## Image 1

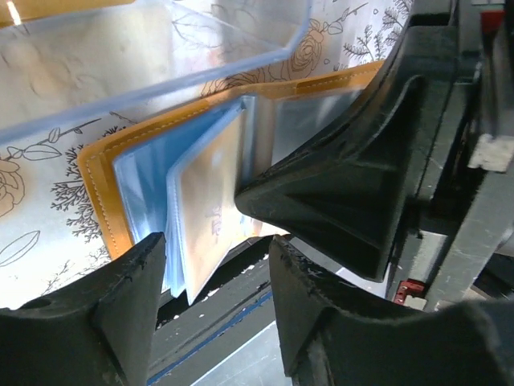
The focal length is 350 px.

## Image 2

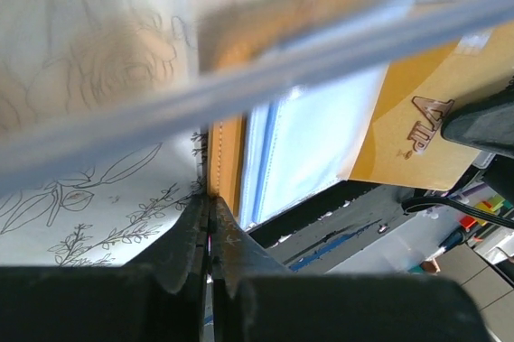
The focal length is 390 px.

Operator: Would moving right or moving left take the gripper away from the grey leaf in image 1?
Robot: right
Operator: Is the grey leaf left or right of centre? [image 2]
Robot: left
